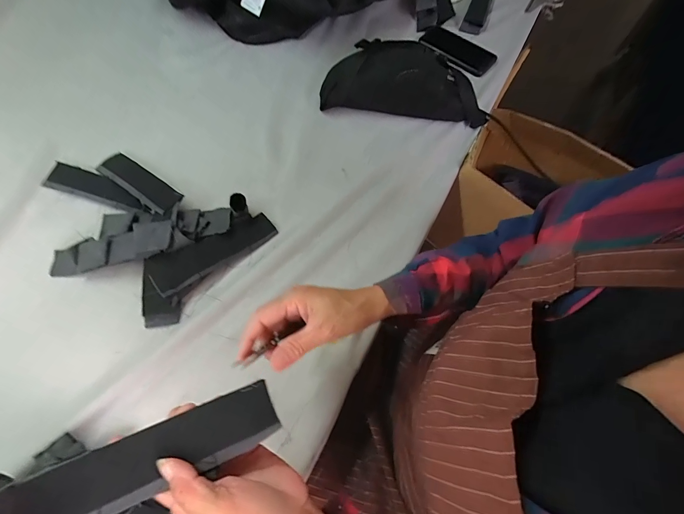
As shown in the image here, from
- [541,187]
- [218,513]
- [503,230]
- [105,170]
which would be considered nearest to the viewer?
[218,513]

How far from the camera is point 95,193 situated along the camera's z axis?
0.535m

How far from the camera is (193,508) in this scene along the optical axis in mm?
221

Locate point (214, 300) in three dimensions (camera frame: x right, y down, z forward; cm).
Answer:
(-18.0, 6.1, 46.3)

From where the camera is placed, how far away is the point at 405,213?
59.0cm

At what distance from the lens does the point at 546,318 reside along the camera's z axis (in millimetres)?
236

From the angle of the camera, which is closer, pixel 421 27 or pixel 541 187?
pixel 421 27

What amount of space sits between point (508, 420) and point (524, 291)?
0.335 ft

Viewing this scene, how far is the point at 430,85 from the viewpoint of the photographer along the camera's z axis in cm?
57.3

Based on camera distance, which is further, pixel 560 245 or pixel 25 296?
pixel 25 296

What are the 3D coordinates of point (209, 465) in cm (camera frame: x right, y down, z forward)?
(-10.0, 15.7, 24.7)

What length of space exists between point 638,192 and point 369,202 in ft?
1.264

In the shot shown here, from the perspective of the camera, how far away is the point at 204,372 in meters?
0.436

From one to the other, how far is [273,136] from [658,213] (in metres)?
0.542

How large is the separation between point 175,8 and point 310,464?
2.977 ft

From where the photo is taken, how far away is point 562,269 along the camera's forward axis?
0.787 feet

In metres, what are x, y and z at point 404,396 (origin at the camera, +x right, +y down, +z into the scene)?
(0.085, 0.189, 0.447)

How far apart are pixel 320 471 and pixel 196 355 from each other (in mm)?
251

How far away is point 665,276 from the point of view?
0.183 m

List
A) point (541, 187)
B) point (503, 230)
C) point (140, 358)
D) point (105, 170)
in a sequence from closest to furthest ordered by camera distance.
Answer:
point (503, 230) < point (140, 358) < point (105, 170) < point (541, 187)

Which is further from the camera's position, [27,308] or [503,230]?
[27,308]

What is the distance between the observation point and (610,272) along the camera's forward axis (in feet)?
0.682

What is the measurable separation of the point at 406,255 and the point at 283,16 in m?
0.533
